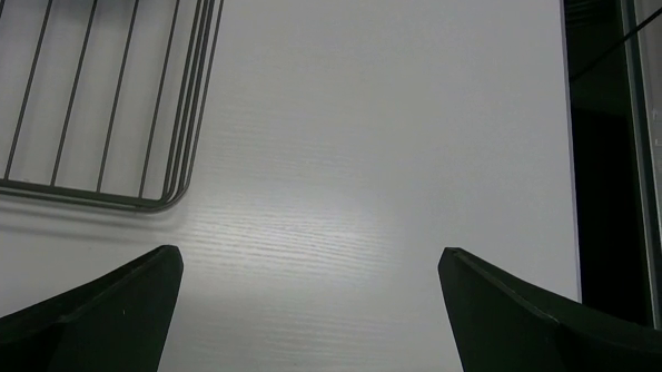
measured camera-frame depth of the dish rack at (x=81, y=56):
342 mm.
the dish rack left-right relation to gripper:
Left.
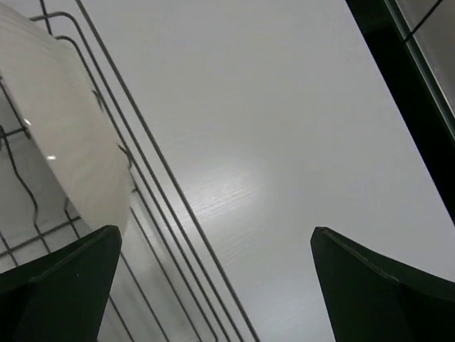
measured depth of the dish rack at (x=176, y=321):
363 mm.
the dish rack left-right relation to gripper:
Left.
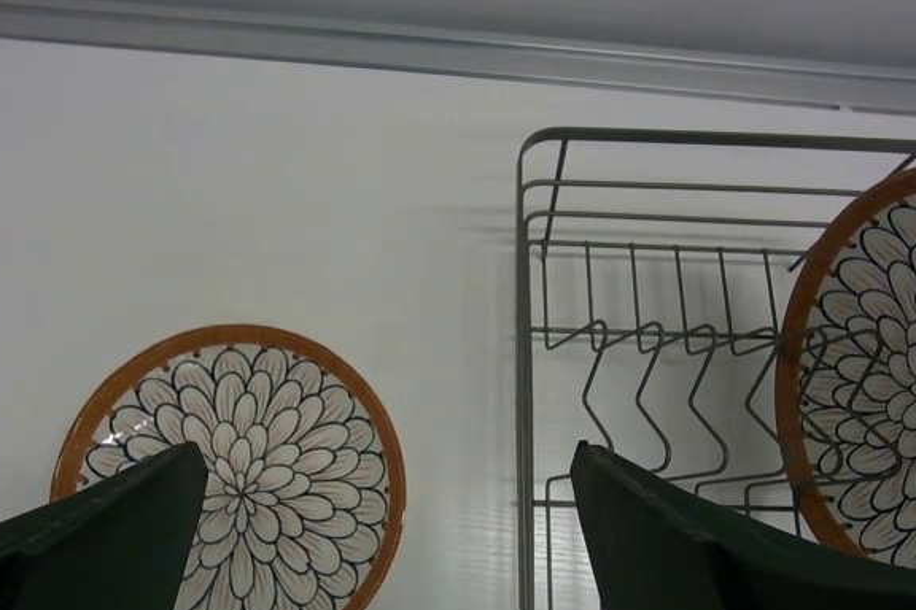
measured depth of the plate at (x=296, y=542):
378 mm.
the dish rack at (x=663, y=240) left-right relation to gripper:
Right.
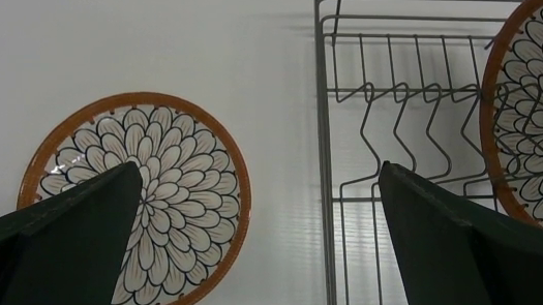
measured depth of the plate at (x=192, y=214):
384 mm.
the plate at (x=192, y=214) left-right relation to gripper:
Left.
